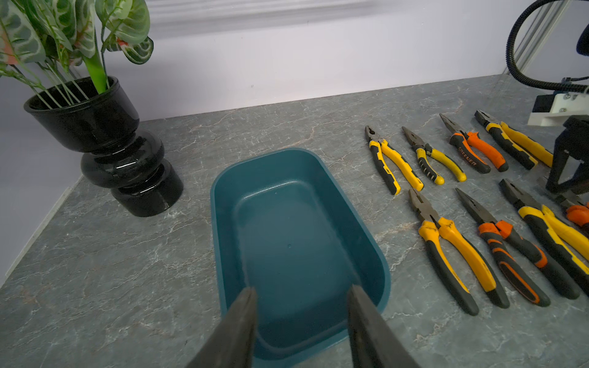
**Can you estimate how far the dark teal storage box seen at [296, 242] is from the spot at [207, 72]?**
46.9 cm

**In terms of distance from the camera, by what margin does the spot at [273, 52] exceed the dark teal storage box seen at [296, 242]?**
22.2 cm

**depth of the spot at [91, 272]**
29.1 cm

